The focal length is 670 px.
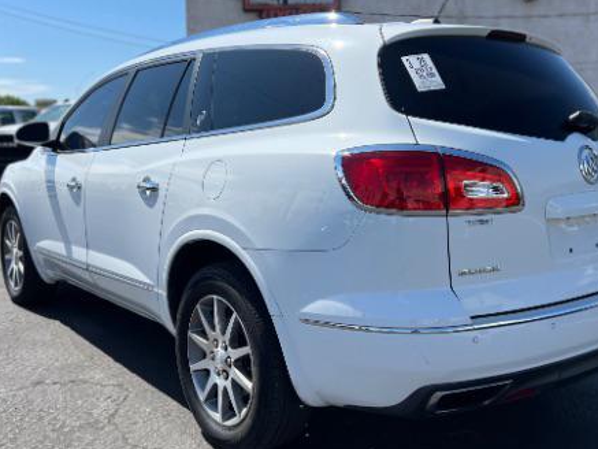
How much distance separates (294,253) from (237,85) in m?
0.98

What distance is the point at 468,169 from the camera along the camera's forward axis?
2225 millimetres

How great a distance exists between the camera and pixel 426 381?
7.16 ft

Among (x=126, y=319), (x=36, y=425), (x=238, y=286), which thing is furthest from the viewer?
(x=126, y=319)

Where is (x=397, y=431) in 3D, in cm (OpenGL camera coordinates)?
(46, -96, -309)

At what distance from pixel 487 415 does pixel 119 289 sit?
2.03 m

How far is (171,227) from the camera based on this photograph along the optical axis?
3046 millimetres

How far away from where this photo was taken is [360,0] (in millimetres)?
23854

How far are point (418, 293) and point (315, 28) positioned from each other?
1.25 meters

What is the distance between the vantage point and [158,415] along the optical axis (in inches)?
130

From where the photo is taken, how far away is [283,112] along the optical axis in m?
2.68

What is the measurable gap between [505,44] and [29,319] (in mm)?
3853

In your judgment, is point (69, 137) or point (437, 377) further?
point (69, 137)

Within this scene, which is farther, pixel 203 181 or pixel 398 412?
pixel 203 181

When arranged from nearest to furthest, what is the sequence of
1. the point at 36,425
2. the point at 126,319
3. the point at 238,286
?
the point at 238,286
the point at 36,425
the point at 126,319

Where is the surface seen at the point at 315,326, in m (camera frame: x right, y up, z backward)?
(0.06, -0.36, -2.34)

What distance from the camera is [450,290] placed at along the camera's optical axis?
7.23 feet

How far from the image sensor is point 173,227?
303 cm

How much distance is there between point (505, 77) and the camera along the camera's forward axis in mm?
2605

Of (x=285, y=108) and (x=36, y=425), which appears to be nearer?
(x=285, y=108)

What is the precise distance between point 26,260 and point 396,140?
369 centimetres

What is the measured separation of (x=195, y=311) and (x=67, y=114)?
7.36ft

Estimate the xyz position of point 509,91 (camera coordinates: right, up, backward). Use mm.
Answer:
(819, 519, -2559)
